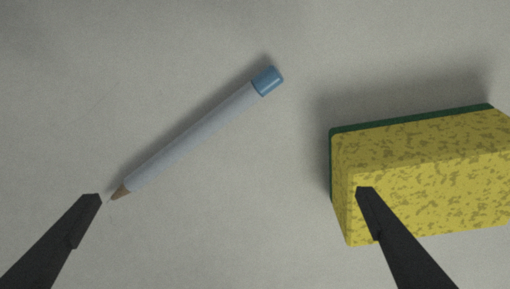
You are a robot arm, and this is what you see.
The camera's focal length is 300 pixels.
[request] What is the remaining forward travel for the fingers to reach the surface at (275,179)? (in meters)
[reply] 0.065 m
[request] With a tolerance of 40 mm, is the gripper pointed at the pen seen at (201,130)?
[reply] Yes
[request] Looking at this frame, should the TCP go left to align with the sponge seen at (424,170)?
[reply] No
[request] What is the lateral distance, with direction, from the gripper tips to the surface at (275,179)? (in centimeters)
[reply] 2.5 cm right
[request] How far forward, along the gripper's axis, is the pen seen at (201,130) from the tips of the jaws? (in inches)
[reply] 2.1 in
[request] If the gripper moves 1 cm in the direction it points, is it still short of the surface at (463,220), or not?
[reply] Yes
